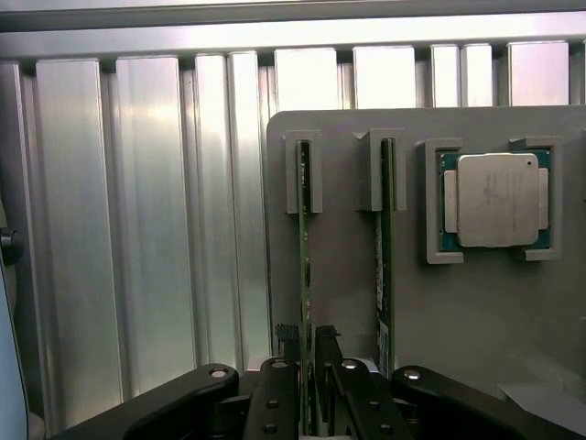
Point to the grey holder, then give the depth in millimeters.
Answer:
(348, 275), 179 millimeters

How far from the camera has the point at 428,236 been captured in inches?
6.64

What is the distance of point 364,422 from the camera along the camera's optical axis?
7.5cm

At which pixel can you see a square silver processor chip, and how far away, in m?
(498, 201), 0.165 m

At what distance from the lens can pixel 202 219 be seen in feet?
0.61

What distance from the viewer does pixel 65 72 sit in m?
0.18

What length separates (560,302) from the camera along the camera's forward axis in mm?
182

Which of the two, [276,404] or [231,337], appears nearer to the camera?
[276,404]

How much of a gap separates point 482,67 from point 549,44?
0.04m

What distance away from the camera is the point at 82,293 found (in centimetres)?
18.4

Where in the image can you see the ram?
(304, 265)

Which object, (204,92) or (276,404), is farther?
(204,92)

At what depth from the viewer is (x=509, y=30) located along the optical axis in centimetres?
18.3

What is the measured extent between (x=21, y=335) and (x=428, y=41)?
25.7 centimetres

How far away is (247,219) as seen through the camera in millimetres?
185

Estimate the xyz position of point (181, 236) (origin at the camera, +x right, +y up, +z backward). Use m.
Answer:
(-0.057, -0.006, -0.185)

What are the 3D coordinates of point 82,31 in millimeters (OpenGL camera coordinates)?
(-105, 96, -178)

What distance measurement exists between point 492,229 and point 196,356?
0.16m

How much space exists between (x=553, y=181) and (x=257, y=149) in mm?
142
